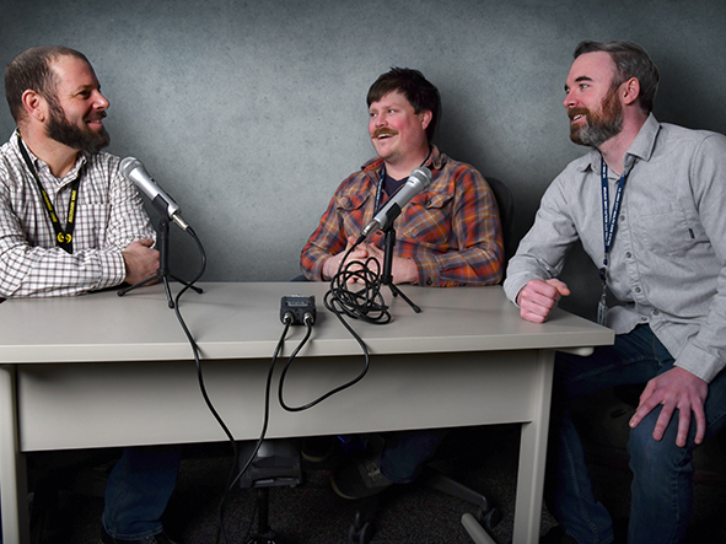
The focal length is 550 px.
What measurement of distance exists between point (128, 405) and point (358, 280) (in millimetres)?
706

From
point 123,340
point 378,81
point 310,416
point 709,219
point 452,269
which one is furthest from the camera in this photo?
point 378,81

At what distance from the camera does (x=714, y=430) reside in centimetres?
126

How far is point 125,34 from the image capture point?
2.13 meters

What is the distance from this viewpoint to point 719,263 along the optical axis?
4.65 feet

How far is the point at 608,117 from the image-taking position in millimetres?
1558

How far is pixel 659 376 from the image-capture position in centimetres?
130

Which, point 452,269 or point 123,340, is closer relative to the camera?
point 123,340

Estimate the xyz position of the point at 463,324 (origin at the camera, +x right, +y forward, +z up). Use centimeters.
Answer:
(20, 108, -10)

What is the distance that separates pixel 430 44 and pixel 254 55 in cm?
73

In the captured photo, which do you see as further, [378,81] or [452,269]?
[378,81]

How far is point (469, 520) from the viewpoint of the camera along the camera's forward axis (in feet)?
5.36

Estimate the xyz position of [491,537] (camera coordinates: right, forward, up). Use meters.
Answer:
(0.38, 1.62, -0.78)

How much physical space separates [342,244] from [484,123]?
86 cm

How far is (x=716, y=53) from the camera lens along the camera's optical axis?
226 cm

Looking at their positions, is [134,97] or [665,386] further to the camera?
[134,97]

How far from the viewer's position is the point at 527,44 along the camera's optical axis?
2.33 meters

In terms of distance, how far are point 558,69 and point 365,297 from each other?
1.67 meters

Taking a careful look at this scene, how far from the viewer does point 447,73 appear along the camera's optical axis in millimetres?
2340

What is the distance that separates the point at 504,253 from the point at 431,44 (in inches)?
40.8

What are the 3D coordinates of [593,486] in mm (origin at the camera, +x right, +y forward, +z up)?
(824, 1962, -768)

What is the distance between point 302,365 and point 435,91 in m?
1.42

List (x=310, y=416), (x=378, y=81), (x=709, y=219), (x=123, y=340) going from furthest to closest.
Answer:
(x=378, y=81)
(x=709, y=219)
(x=310, y=416)
(x=123, y=340)
